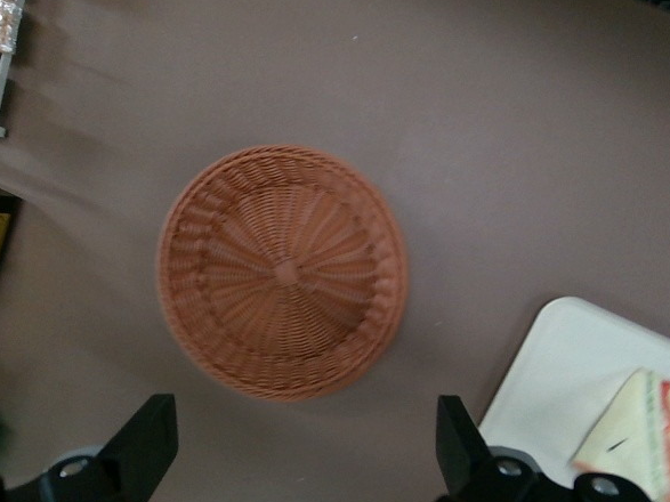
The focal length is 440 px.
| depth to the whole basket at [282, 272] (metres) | 0.549 |
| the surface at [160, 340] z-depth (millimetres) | 583 |
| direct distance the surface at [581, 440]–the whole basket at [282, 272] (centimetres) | 41.1 |
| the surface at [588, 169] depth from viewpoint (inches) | 19.7 |
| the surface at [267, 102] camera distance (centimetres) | 55.0 |
